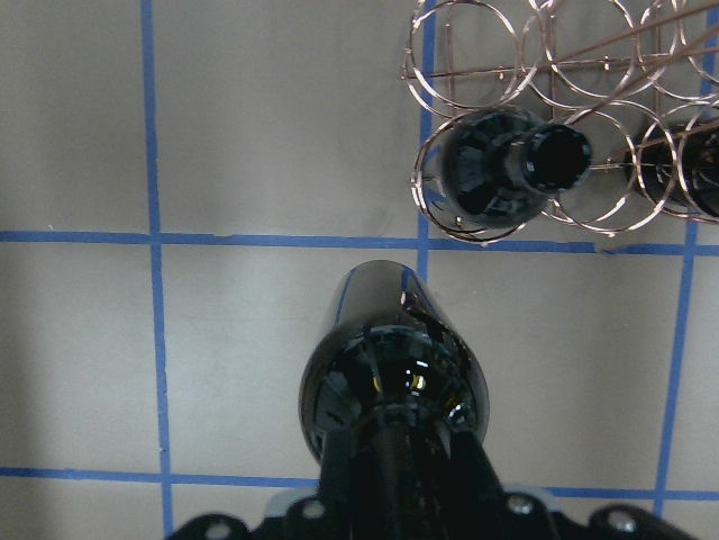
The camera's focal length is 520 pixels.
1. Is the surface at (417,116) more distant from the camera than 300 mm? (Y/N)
Y.
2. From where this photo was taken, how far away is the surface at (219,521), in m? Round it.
Around 0.10 m.
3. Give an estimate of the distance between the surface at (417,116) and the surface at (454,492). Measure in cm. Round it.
Around 37 cm.
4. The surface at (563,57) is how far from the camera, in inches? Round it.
Around 17 in.
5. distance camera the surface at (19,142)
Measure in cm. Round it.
Around 47 cm.
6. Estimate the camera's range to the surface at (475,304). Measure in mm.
Around 476 mm.
